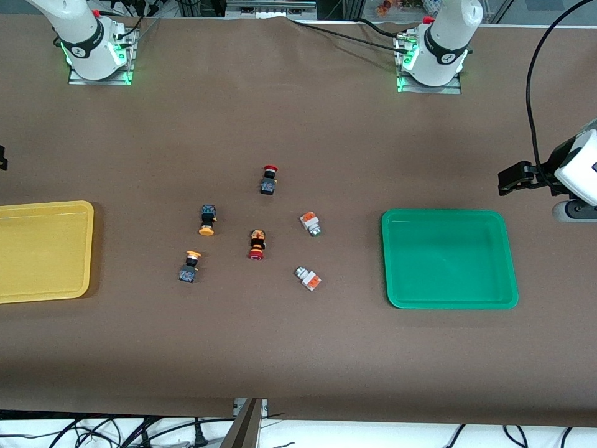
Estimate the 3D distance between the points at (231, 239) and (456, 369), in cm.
64.9
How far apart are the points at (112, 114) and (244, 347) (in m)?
0.781
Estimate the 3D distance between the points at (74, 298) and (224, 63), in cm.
81.3
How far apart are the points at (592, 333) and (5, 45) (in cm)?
187.6
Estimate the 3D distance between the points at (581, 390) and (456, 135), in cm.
72.4
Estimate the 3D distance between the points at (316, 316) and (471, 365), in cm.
39.1
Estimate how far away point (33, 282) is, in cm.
105.3
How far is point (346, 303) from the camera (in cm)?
103.6
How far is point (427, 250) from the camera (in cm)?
108.3
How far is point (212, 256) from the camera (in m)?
1.080
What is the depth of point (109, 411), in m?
0.955
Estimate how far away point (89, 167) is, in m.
1.163
